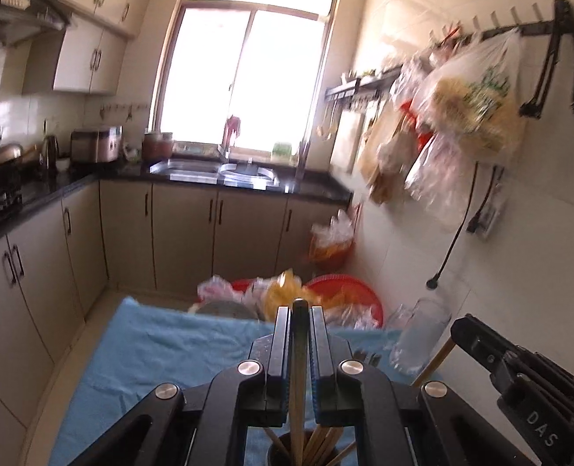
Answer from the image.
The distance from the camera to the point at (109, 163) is 1.35m.
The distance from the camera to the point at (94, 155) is 1.18m.
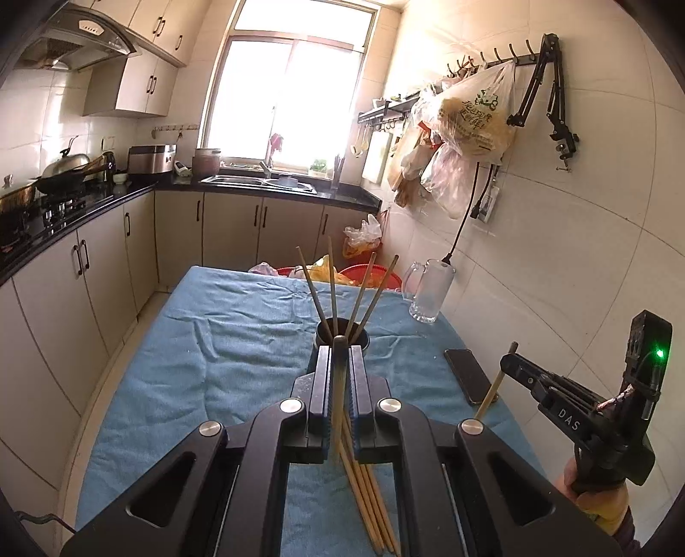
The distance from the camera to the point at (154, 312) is 1.40m.
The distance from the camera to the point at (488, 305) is 0.68m.
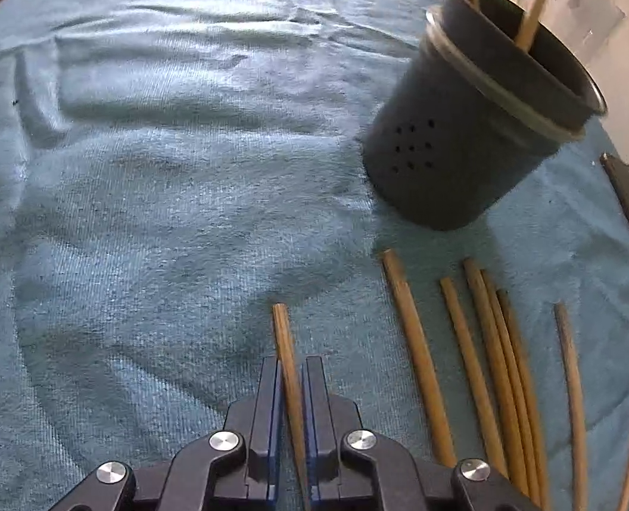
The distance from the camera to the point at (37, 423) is 0.09m.
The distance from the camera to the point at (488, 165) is 0.13m.
